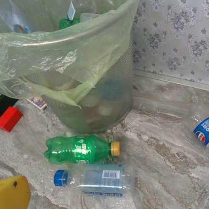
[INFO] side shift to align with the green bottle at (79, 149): 87 millimetres to the left
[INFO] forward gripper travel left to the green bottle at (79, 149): 254 millimetres
